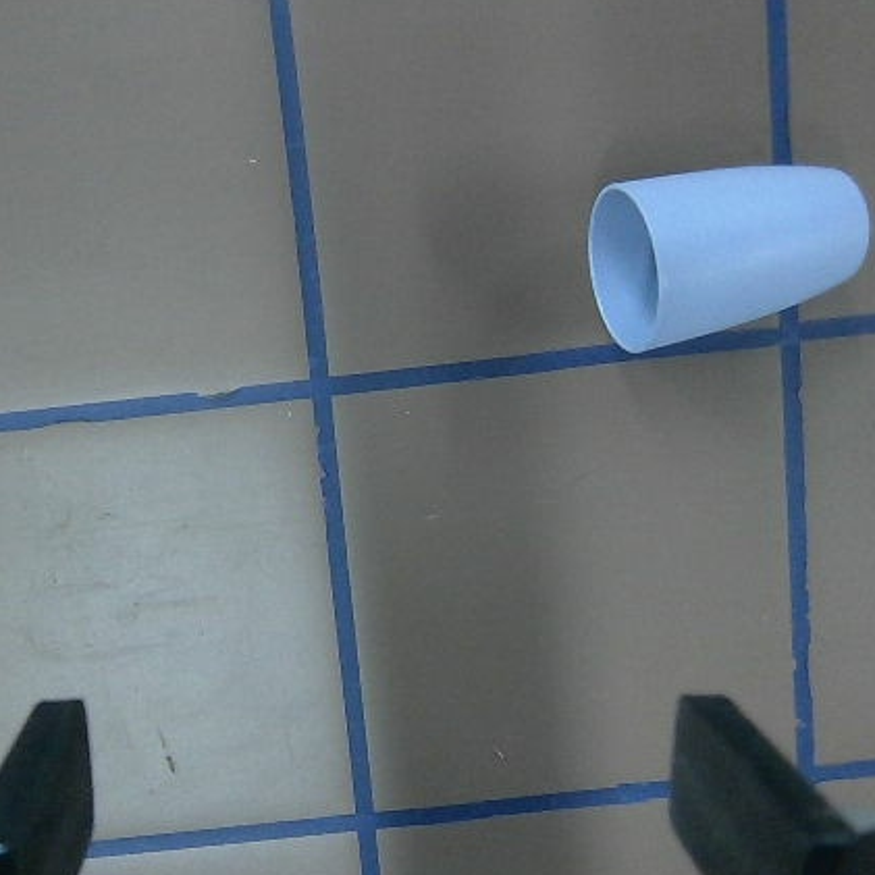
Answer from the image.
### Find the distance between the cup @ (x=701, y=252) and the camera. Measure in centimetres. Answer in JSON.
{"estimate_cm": 41.7}

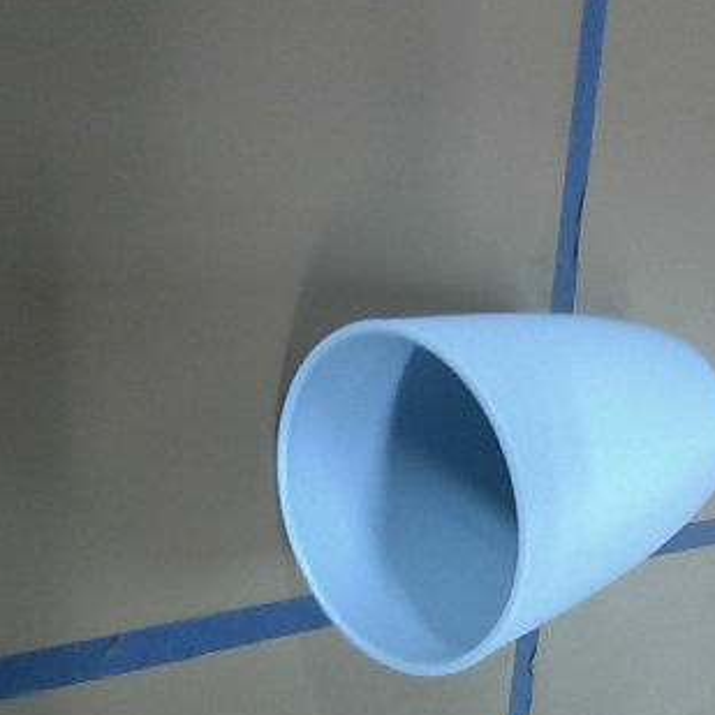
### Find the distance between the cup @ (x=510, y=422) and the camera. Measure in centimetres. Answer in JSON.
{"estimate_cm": 21.5}

